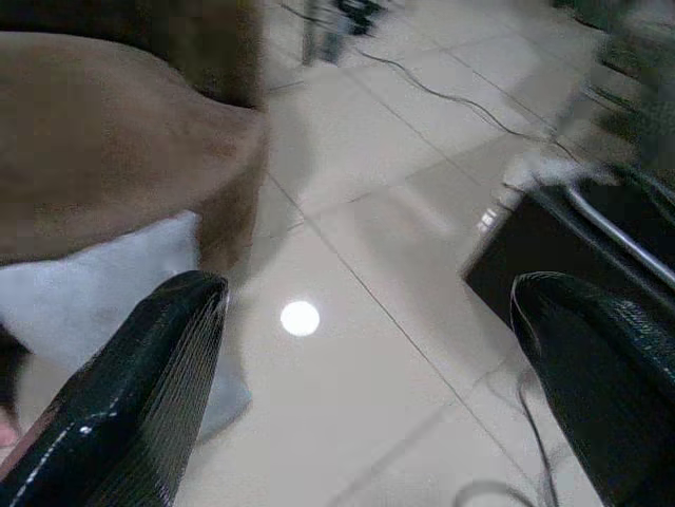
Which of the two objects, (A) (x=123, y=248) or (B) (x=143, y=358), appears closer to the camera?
(B) (x=143, y=358)

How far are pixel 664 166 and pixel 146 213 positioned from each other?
825mm

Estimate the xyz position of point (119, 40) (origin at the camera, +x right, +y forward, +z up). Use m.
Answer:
(-0.436, 0.862, 0.424)

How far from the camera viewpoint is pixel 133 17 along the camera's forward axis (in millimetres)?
827

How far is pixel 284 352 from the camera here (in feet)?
2.904

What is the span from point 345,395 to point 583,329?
0.821 meters

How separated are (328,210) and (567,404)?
1.071 m

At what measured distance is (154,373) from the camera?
0.204 ft

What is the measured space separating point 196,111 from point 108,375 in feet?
2.545

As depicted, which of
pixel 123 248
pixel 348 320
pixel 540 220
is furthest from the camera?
pixel 348 320

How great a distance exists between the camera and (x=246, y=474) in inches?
29.17

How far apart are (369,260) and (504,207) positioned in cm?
47.6

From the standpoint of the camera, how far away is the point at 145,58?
33.14 inches

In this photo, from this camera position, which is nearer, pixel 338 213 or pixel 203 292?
pixel 203 292

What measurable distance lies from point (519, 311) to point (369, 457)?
0.779m

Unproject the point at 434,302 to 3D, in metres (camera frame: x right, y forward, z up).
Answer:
(0.233, 1.009, -0.124)

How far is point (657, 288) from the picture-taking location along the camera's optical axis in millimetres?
691

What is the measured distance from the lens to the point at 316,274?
1013 mm

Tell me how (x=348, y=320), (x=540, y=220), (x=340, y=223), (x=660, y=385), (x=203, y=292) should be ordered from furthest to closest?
(x=340, y=223) → (x=348, y=320) → (x=540, y=220) → (x=203, y=292) → (x=660, y=385)

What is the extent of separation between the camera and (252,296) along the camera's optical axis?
950mm

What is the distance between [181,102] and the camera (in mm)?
764

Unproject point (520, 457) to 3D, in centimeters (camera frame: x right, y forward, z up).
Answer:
(35.7, 81.9, -39.9)

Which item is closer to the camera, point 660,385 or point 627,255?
point 660,385
